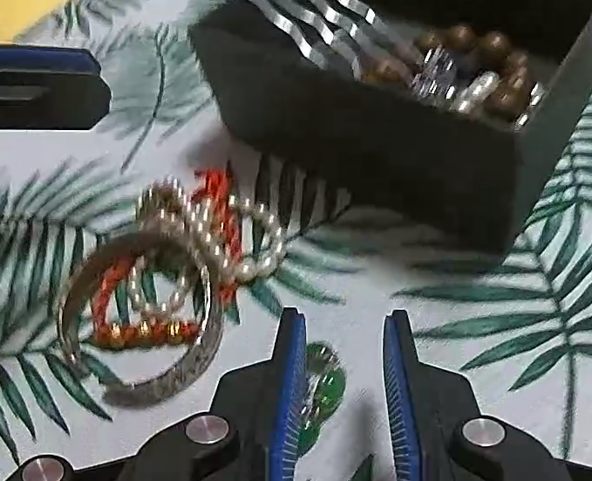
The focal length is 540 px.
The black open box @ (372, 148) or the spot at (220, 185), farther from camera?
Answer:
The spot at (220, 185) is further.
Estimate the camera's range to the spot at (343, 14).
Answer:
Roughly 195 millimetres from the viewpoint.
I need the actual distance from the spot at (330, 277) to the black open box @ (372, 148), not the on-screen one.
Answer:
~44 millimetres
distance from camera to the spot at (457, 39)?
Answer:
Roughly 202 millimetres from the viewpoint.
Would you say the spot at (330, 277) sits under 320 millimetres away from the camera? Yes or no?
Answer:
yes
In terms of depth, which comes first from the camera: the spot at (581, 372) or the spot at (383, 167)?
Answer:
That's the spot at (581, 372).
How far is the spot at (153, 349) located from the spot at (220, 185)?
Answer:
Looks like 66 millimetres.
